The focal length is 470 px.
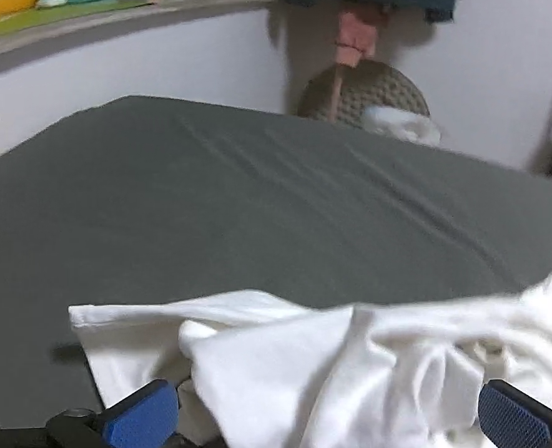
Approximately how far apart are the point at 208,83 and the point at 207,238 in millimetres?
785

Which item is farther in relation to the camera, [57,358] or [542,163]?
[542,163]

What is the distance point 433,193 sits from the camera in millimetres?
510

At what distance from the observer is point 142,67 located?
0.823 metres

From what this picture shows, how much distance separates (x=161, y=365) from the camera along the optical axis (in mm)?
265

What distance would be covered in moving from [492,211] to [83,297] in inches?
16.47

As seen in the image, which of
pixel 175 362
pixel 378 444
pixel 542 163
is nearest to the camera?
pixel 378 444

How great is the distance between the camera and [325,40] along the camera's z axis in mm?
1539

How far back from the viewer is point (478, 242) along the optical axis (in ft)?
1.396

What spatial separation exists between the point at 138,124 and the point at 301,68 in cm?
110.9

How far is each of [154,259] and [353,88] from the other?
137.7 centimetres

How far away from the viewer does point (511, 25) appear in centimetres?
140.4

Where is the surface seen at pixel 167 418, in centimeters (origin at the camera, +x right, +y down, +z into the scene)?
(-3.1, 5.3, 12.1)

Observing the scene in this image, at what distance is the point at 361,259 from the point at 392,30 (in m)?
1.403

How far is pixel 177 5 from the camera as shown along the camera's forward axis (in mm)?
827

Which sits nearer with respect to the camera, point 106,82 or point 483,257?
point 483,257

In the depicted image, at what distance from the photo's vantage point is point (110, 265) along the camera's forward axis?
1.186ft

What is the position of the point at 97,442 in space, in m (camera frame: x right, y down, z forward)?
(-0.037, 0.042, 0.082)

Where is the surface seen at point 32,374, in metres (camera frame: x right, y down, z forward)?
(-0.160, 0.091, 0.267)

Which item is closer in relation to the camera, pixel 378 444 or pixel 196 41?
pixel 378 444

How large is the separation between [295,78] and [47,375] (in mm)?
1525

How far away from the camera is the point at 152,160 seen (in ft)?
1.736

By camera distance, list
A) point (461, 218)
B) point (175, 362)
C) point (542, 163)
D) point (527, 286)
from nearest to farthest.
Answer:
point (175, 362) → point (527, 286) → point (461, 218) → point (542, 163)
